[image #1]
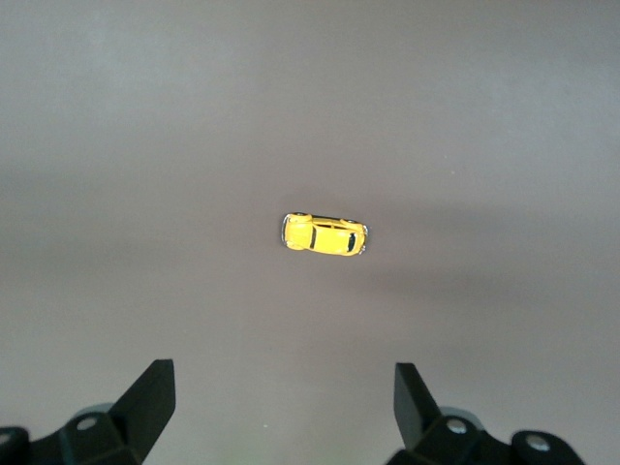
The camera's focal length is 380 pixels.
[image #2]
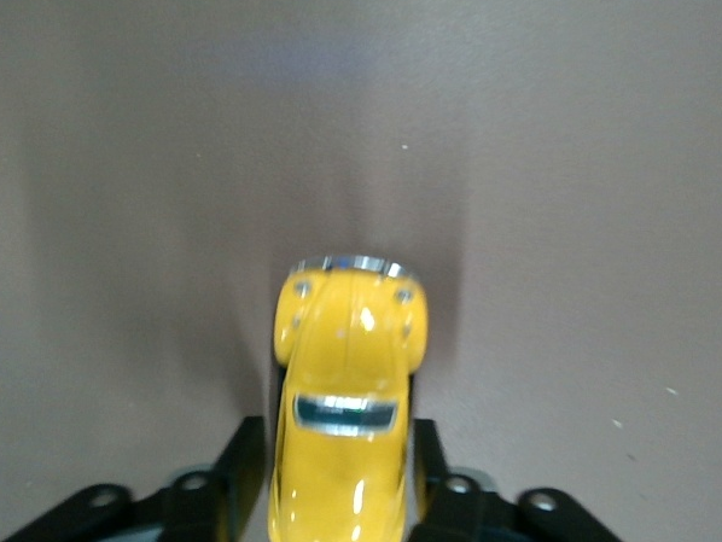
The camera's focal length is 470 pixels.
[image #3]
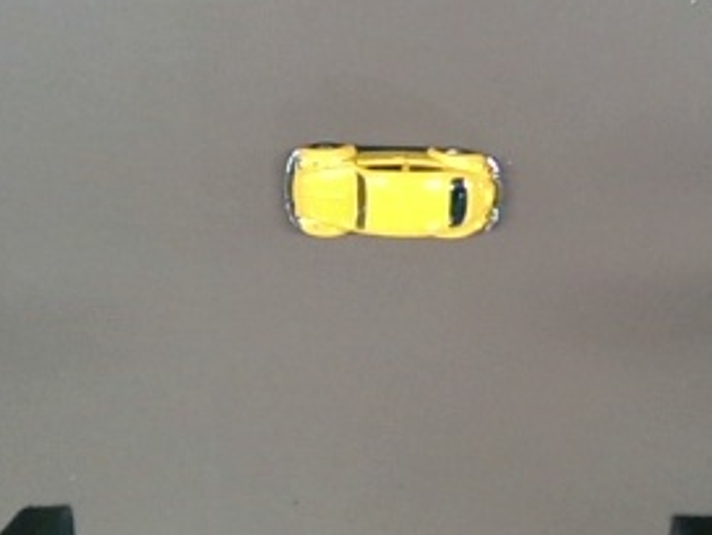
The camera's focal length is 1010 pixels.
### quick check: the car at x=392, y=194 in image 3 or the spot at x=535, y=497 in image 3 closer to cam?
car at x=392, y=194 in image 3

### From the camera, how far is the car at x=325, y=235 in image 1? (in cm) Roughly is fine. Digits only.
47

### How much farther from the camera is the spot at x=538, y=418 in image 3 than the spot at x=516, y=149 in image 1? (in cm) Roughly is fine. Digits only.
10

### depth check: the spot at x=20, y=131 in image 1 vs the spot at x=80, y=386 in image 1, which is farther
spot at x=80, y=386 in image 1

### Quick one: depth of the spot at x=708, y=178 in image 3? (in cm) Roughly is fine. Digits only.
53

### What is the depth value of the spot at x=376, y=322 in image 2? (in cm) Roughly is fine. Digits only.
14

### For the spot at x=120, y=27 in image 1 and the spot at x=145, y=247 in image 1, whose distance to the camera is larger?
spot at x=145, y=247 in image 1

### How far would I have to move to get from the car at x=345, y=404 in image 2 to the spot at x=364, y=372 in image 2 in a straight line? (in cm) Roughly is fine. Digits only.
1

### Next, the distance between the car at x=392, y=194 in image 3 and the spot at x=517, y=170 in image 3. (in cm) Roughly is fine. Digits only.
7

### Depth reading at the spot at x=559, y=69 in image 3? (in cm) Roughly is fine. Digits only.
52

